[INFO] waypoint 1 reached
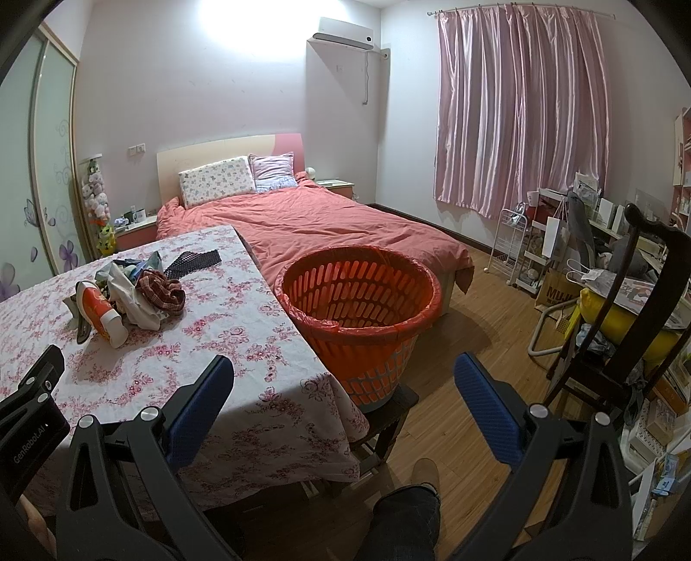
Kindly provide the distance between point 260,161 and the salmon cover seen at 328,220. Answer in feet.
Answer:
4.2
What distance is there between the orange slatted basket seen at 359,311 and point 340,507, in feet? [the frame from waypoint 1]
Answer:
2.2
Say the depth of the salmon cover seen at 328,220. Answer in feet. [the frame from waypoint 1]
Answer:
5.0
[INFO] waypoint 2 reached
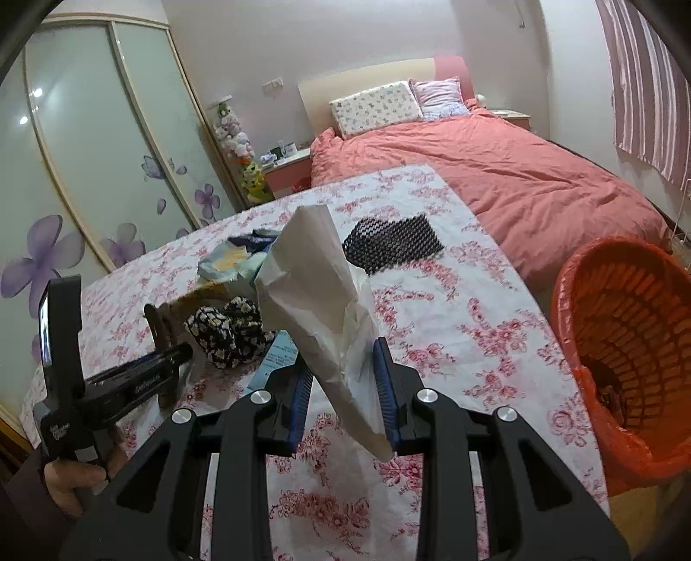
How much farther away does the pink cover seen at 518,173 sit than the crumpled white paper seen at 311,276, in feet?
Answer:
2.5
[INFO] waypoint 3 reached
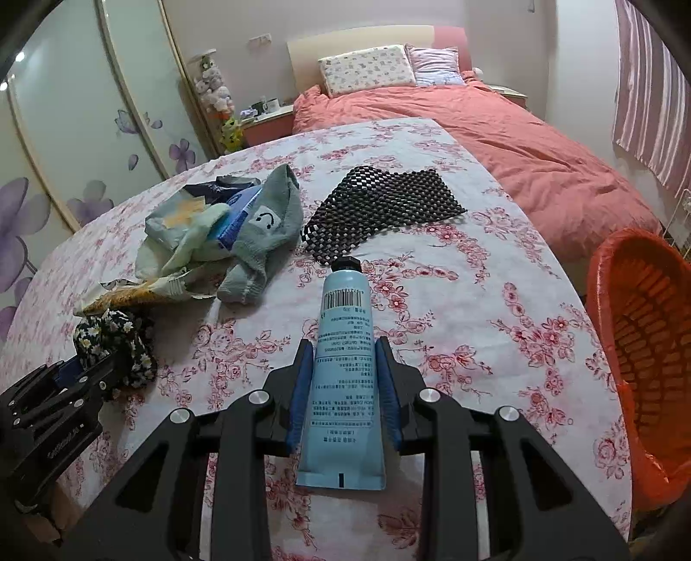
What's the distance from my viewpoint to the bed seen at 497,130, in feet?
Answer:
3.0
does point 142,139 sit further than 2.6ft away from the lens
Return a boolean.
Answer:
true
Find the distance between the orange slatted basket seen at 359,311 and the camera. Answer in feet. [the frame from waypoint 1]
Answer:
2.0
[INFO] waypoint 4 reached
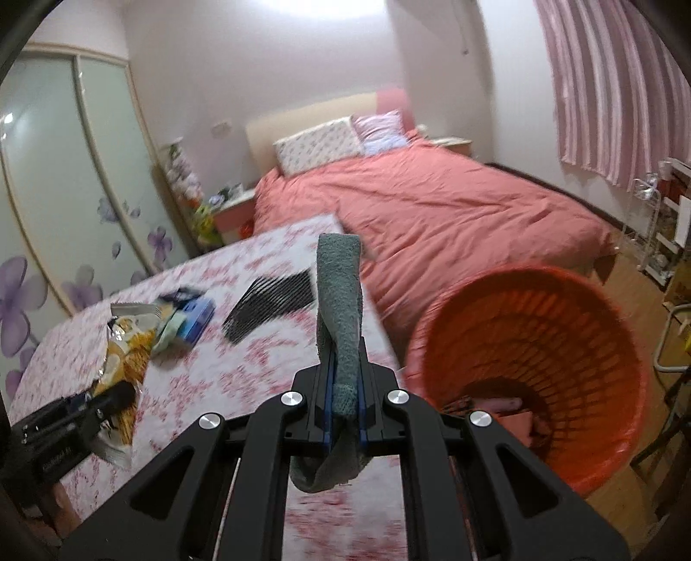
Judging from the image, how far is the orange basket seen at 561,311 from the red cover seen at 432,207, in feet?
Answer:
2.8
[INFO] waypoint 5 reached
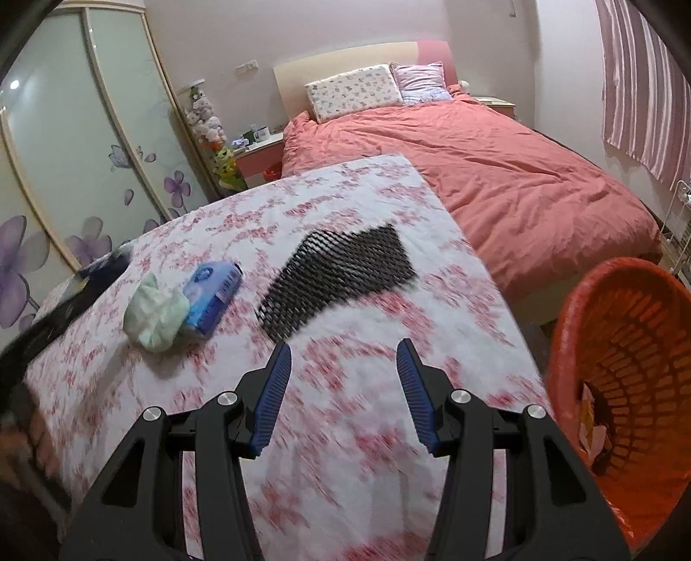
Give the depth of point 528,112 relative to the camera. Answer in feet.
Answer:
6.2
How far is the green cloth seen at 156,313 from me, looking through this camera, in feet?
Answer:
0.6
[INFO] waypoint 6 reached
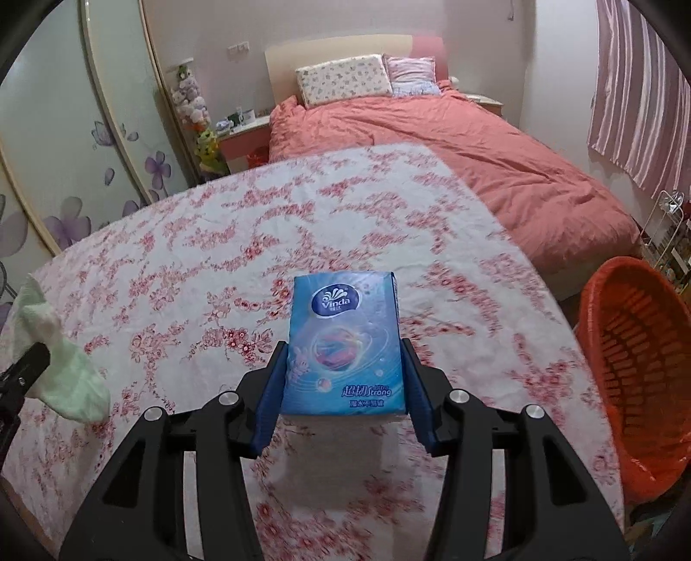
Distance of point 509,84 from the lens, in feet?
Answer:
5.9
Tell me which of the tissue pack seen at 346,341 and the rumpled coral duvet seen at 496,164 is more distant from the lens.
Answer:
rumpled coral duvet
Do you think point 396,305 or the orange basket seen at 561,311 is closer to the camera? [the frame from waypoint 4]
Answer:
orange basket seen at 561,311
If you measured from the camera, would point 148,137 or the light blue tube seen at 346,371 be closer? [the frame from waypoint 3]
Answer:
light blue tube seen at 346,371
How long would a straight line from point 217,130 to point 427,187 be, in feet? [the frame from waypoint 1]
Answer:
7.4
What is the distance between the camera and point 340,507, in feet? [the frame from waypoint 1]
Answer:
2.1
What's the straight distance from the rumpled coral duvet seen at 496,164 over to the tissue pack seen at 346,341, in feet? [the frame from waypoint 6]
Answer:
3.4
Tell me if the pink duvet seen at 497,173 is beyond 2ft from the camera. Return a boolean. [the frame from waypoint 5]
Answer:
true
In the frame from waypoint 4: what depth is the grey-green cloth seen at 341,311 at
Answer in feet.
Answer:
0.3
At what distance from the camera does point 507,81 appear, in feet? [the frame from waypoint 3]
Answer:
5.4
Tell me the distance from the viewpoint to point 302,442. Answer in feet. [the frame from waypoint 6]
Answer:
0.4
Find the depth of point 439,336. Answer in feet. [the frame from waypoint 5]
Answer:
0.5
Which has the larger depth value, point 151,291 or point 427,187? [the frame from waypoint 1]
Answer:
point 427,187
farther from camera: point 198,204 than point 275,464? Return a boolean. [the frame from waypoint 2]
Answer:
true
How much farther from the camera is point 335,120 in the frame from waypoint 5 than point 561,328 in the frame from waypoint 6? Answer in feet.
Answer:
4.7
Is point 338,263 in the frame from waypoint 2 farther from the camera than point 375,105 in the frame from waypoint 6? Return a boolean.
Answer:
false
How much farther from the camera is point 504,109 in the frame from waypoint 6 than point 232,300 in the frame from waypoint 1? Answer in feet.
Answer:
5.4
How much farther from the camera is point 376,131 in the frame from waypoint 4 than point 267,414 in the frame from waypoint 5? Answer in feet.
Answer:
6.2
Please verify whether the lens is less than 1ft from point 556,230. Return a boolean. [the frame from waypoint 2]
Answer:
false
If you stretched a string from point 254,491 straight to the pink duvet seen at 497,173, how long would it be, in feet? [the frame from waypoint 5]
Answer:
3.3
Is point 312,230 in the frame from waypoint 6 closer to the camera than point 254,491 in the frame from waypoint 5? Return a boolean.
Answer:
false
